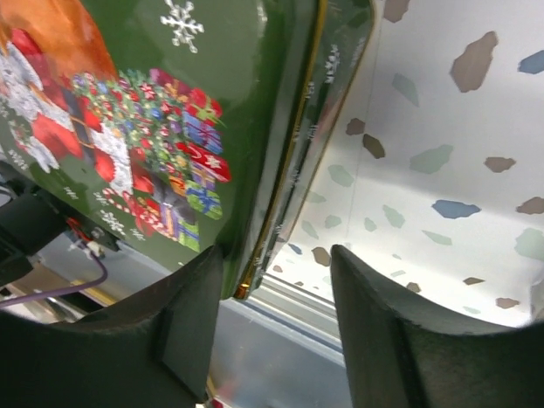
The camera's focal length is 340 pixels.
How far away does point x=320, y=193 sit from the point where this was shot? -> 7.7 inches
What depth would a depth sensor at the camera report for point x=306, y=206? -> 8.3 inches
Could you estimate how far point x=256, y=73 is from the camera? -> 3.5 inches
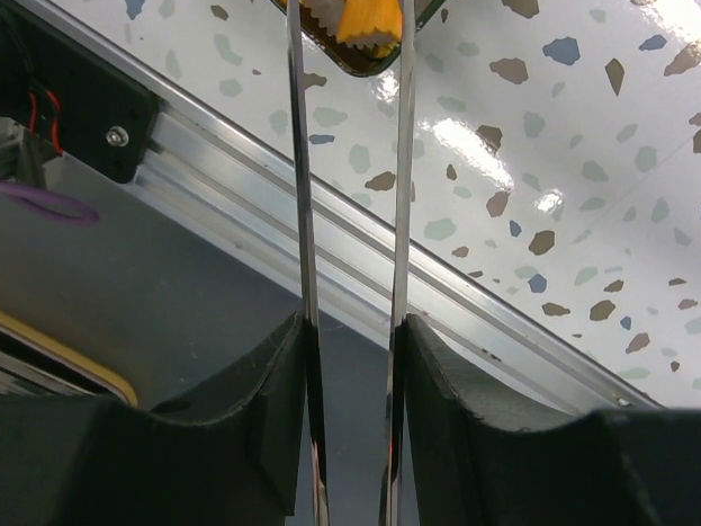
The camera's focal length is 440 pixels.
How far away does point x=249, y=121 sit from the point where this was shot? -> 11.0 inches
What depth would a depth sensor at the camera report for point x=389, y=292? -> 12.8 inches
Could you estimate how far point x=242, y=30 is from the camera? -> 9.9 inches
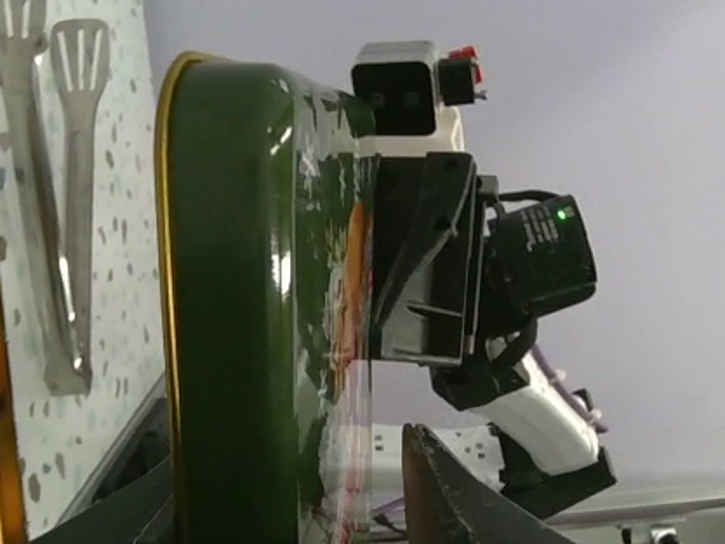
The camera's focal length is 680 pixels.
How far away does point x=637, y=200 sit from the point where this was shot? -> 34.4 inches
What depth would a depth sensor at the camera report for point x=485, y=32? -> 32.8 inches
Could you estimate how far point x=645, y=487 is from the camera? -> 37.7 inches
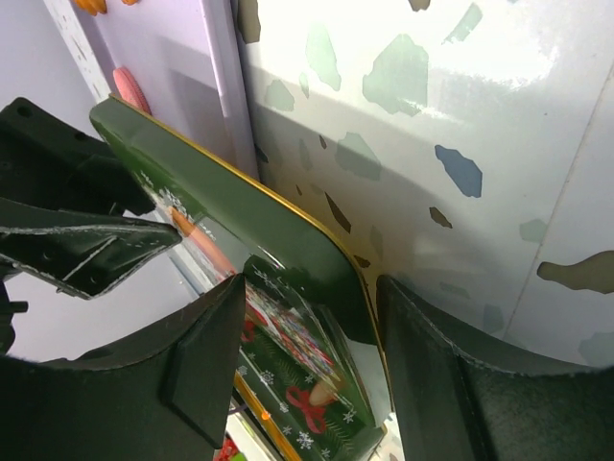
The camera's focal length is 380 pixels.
How far away does point x=101, y=293 sit from the point where this was shot? -> 9.5 inches
What depth would a depth sensor at the camera report for point x=541, y=216? -> 3.2 inches
Could you estimate how far point x=533, y=311 is from the camera? -> 3.8 inches
